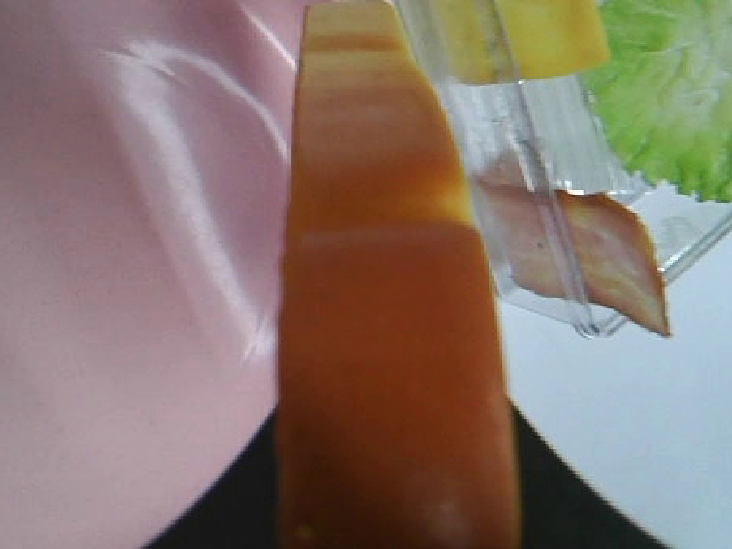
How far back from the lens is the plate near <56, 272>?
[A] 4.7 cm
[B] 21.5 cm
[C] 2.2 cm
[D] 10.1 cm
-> [B] 21.5 cm
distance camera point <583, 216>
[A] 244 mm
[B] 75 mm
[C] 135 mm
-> [A] 244 mm
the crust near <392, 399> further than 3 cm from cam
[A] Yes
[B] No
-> [A] Yes
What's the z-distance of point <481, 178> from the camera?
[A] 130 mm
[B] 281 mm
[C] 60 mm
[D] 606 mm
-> [B] 281 mm
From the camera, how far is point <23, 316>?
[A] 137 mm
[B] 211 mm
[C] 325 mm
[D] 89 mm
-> [B] 211 mm
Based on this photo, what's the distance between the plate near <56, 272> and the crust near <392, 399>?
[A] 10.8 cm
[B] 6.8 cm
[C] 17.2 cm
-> [C] 17.2 cm
